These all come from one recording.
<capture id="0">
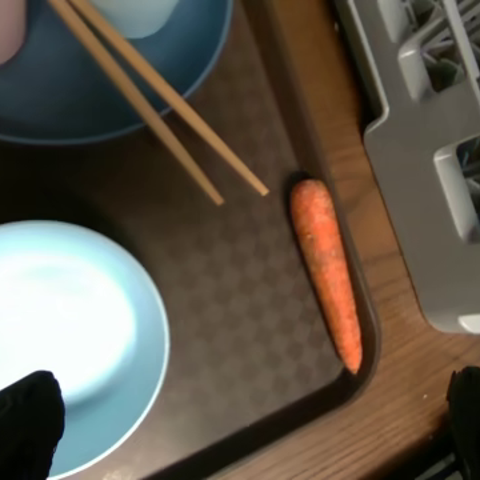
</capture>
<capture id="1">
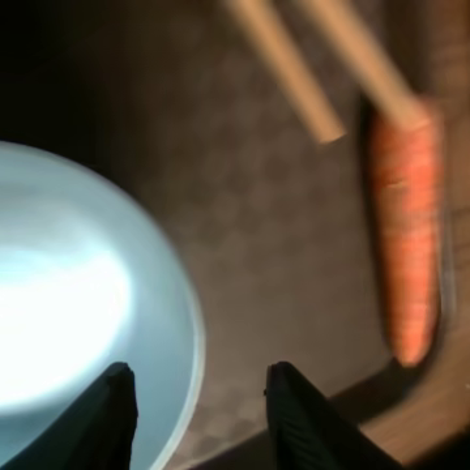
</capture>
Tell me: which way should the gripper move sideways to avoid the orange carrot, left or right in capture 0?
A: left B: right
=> A
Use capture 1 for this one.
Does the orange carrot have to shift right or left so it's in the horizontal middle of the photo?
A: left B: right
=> A
